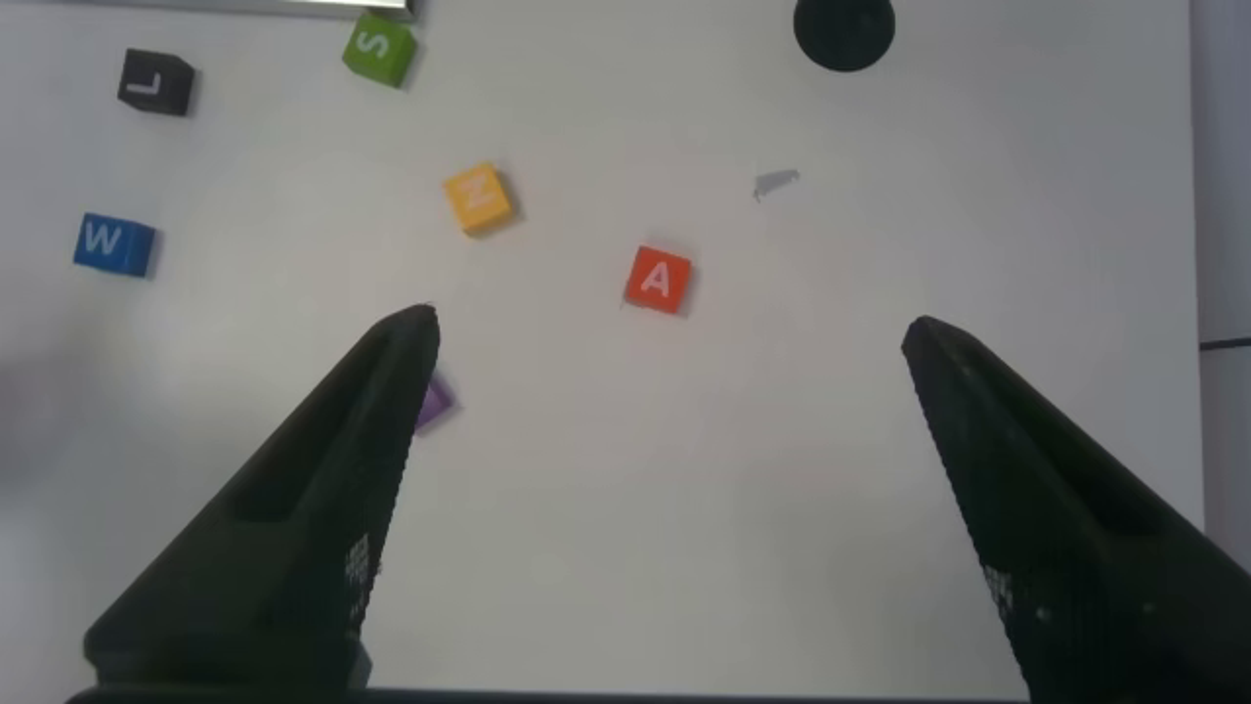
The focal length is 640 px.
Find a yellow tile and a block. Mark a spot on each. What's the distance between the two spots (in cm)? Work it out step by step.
Yellow tile: at (475, 188), depth ≈ 34.3 cm
Block: at (159, 77), depth ≈ 34.8 cm
Difference across the image ≈ 18.9 cm
Depth difference = 34.8 - 34.3 = 0.5 cm
Straight-line distance = √(difference across the image² + depth difference²) = √(18.9² + 0.5²) = 18.9 cm
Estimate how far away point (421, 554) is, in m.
0.348
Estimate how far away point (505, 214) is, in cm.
34.8
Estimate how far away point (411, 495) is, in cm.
35.0
